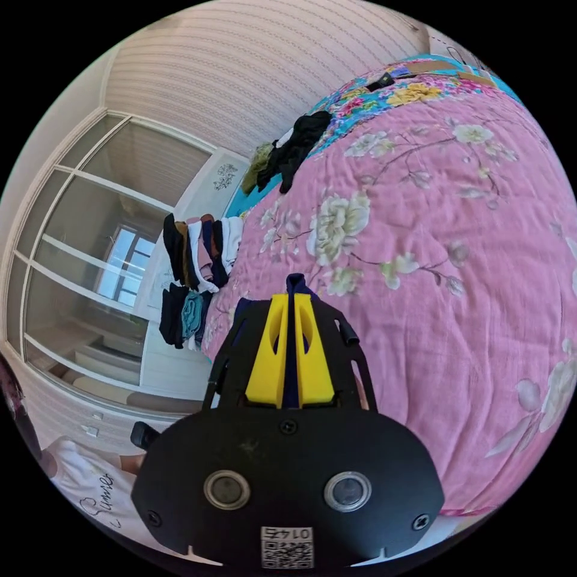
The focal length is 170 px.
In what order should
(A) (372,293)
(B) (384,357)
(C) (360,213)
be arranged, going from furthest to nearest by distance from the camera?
(C) (360,213) > (A) (372,293) > (B) (384,357)

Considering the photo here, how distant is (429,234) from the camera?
0.172 metres

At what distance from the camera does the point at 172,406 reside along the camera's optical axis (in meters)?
1.250

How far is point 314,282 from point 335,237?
4.02 inches

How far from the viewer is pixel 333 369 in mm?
68

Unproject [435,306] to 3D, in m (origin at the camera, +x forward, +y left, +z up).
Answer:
(0.148, -0.166, -0.014)

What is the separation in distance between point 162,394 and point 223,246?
59.50 inches

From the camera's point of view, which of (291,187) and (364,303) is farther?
(291,187)

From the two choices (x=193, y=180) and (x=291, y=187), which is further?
(x=193, y=180)

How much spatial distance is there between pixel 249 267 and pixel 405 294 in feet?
1.693

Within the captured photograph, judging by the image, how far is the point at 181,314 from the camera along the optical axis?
30.28 inches

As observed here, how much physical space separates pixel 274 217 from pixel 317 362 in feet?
1.975

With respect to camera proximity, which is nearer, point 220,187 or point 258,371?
point 258,371

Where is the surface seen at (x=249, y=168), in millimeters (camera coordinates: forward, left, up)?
(1134, 325, 1033)

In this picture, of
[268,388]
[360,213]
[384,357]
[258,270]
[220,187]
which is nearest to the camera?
[268,388]

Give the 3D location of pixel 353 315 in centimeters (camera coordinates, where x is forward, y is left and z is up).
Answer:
(23.4, -9.3, -3.0)

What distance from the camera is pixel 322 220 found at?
37.1 centimetres

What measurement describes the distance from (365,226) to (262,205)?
600mm

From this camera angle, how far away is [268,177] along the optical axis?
0.835 metres

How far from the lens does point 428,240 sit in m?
0.172

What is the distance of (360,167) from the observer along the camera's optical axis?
0.300 m

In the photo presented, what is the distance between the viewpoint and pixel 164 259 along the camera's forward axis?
113.8 centimetres

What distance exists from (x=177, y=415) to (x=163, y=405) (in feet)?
0.658
